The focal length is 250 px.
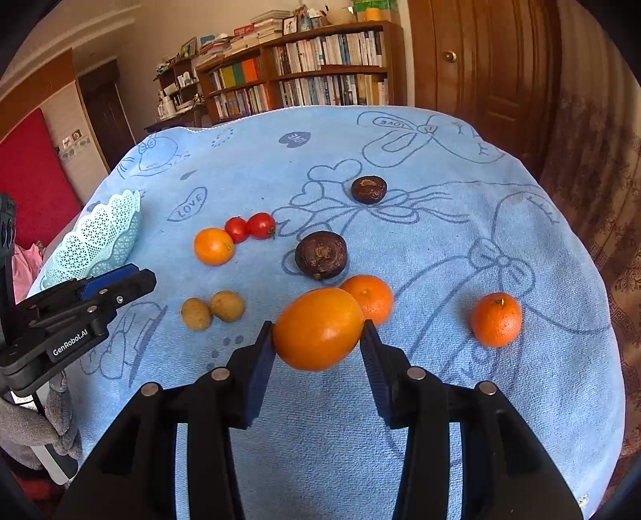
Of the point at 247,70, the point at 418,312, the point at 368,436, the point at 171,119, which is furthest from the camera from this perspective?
the point at 171,119

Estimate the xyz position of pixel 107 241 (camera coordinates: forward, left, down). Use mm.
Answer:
(303, 358, -38)

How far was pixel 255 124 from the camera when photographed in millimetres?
497

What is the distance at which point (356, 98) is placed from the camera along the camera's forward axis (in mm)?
1132

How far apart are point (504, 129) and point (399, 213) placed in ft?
4.159

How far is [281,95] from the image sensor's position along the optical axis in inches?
53.27

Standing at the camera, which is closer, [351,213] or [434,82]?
[351,213]

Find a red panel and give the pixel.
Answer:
[31, 184]

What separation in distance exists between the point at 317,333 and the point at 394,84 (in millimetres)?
1310

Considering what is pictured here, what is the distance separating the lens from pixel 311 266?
0.636 ft

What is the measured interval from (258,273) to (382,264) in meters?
0.110

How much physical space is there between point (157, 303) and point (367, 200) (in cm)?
24.7

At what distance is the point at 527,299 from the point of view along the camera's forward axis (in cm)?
14.5

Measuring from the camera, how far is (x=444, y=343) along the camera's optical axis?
150mm

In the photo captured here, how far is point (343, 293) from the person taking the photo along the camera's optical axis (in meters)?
0.113

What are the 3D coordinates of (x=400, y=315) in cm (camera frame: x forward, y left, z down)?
(17.1, -6.0, 3.8)

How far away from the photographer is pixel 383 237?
0.745ft

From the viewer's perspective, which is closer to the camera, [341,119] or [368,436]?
[368,436]
